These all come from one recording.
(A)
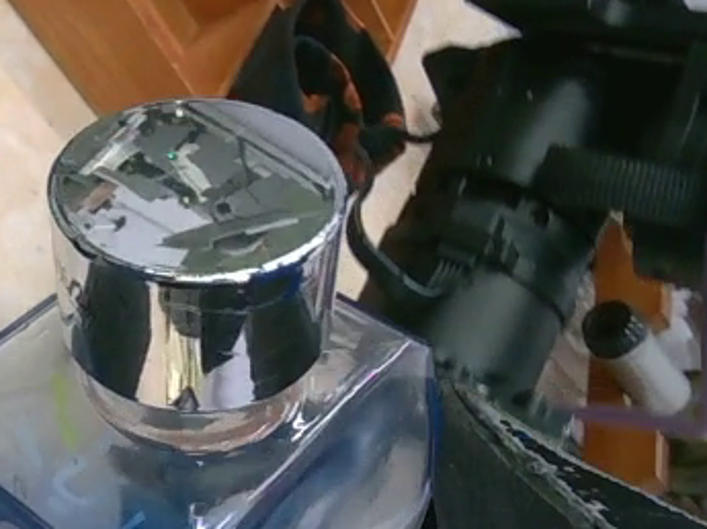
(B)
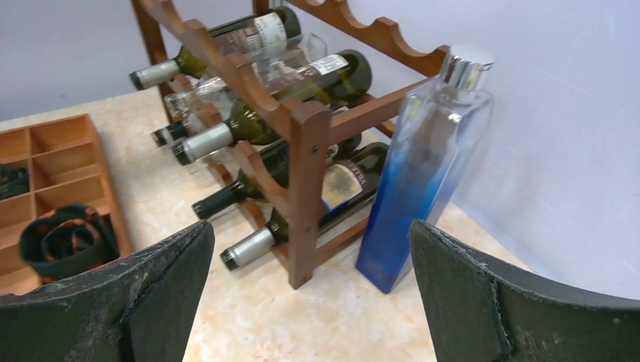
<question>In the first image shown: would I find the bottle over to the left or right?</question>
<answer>left</answer>
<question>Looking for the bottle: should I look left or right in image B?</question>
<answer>right</answer>
